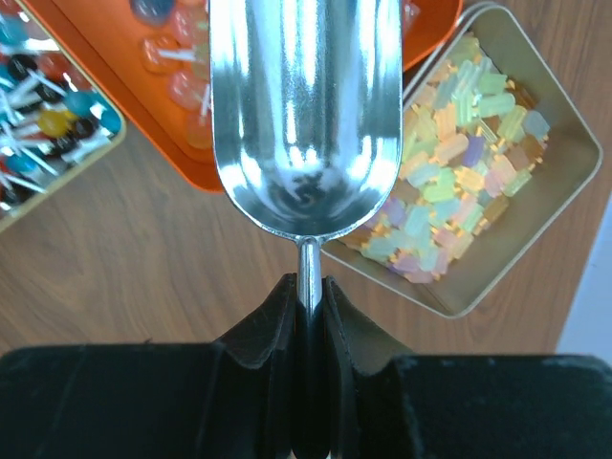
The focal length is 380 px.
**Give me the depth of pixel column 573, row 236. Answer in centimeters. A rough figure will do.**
Approx. 43 centimeters

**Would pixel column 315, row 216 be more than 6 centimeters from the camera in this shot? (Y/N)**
Y

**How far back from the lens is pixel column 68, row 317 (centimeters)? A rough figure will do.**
Approx. 29 centimeters

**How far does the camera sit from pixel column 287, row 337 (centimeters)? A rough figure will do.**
Approx. 9 centimeters

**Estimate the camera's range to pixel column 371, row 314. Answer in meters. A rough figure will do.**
Approx. 0.39 meters

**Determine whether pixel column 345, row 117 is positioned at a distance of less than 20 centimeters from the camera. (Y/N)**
Y

